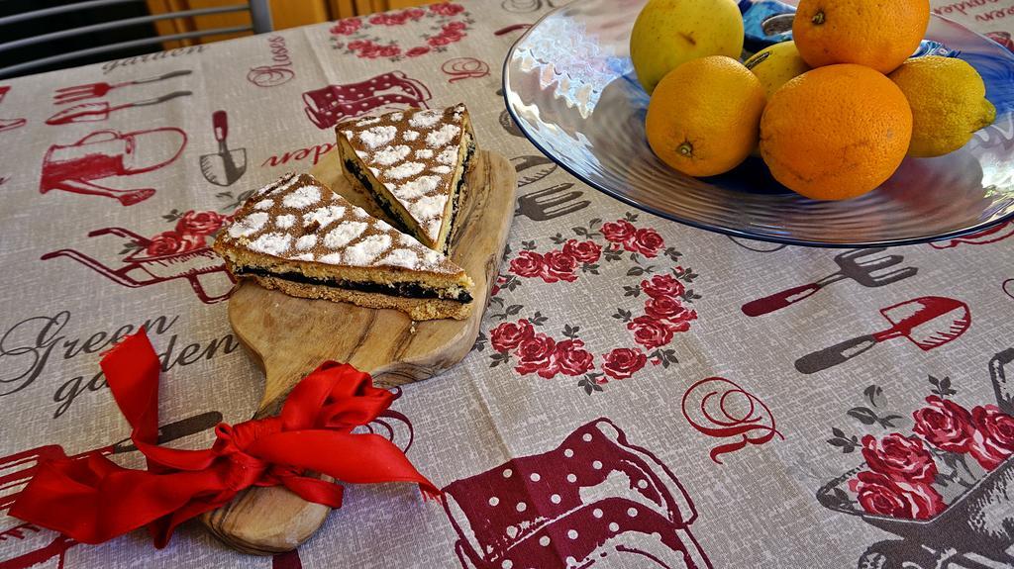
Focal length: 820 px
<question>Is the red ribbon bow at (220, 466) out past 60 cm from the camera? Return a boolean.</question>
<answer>false</answer>
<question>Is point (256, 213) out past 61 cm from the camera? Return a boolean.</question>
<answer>false</answer>
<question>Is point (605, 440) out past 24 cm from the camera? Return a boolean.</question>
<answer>true</answer>
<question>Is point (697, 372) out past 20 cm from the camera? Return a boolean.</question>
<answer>true</answer>
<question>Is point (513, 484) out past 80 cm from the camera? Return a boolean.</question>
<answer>false</answer>
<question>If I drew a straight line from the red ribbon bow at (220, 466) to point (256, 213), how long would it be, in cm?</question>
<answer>Around 16.2 cm.</answer>
